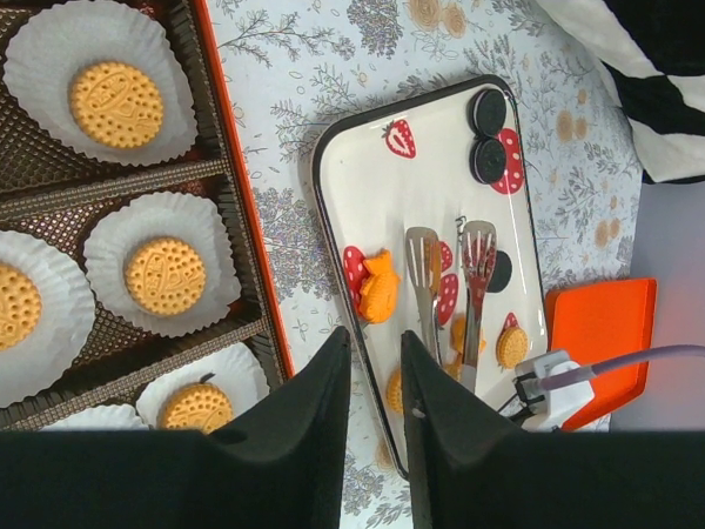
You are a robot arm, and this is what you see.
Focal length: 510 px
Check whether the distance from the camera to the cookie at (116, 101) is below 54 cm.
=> yes
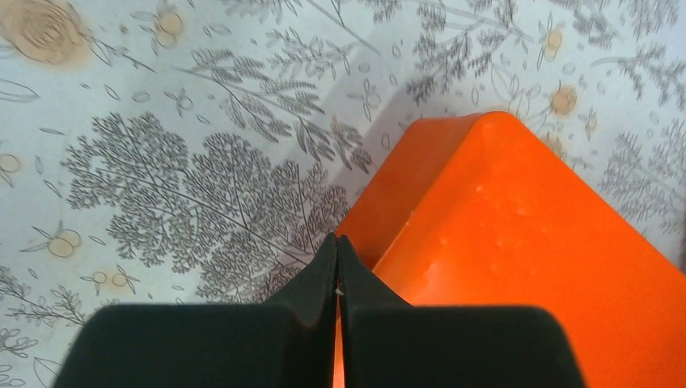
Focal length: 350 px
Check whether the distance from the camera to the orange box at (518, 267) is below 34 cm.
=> yes
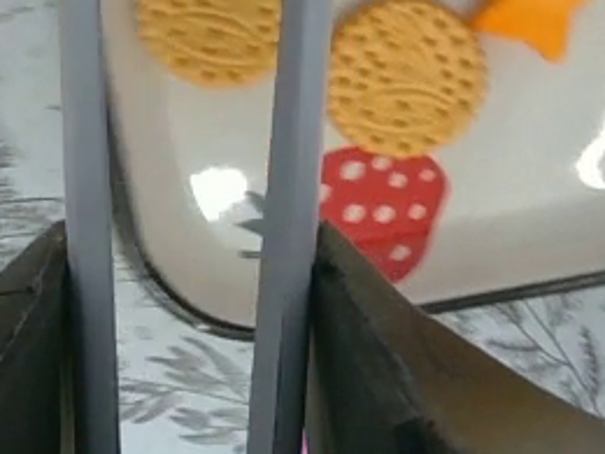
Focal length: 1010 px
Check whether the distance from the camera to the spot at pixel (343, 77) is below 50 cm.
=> yes
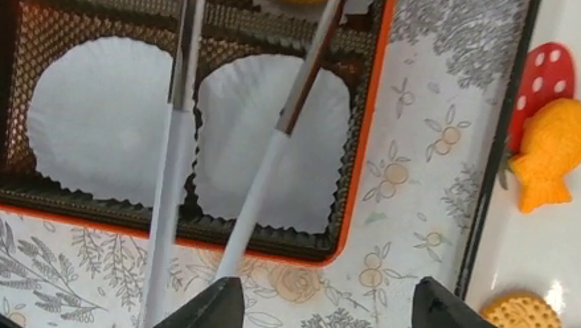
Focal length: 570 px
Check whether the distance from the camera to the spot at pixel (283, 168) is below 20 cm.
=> no
